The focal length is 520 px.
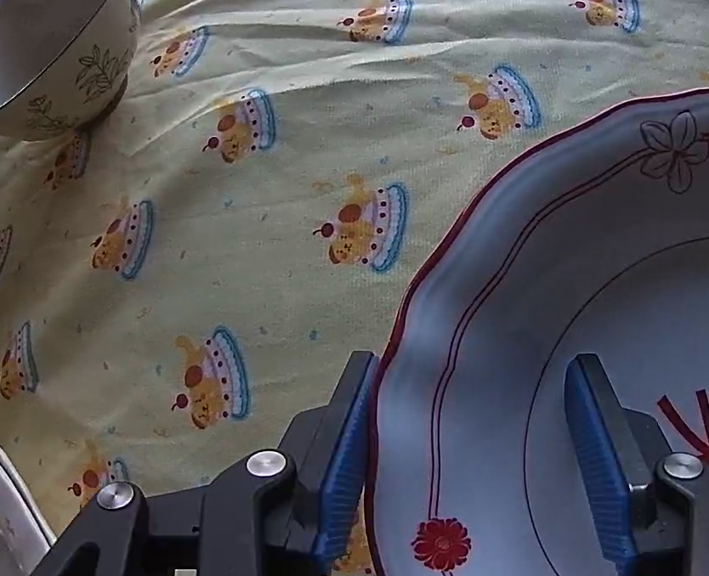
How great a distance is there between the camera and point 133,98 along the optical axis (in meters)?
0.264

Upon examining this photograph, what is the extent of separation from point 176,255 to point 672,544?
0.690 ft

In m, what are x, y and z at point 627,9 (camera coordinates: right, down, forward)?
(0.131, -0.139, 0.206)

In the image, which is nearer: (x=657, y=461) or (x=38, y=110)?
(x=657, y=461)

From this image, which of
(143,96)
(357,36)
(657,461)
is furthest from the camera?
(143,96)

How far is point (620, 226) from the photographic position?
11.5 cm

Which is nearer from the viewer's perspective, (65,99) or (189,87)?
(65,99)

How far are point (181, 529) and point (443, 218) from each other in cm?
15.0

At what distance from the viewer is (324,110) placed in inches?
8.86

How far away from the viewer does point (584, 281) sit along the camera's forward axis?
0.117 m

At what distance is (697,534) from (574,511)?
5.9cm

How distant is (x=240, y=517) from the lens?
0.241 ft

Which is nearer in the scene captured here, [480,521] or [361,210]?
[480,521]

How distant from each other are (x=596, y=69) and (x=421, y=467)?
0.626 ft

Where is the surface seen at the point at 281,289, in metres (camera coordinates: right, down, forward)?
(-0.029, 0.001, 0.205)

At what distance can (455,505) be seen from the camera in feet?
0.336

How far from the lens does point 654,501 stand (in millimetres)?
67

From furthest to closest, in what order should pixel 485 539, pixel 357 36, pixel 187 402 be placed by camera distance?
1. pixel 357 36
2. pixel 187 402
3. pixel 485 539

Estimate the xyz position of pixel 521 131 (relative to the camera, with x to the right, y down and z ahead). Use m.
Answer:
(0.067, -0.064, 0.199)

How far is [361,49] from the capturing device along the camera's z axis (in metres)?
0.233

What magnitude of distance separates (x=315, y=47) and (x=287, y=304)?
130mm

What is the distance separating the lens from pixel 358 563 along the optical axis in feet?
0.548

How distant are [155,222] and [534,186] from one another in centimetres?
17.7
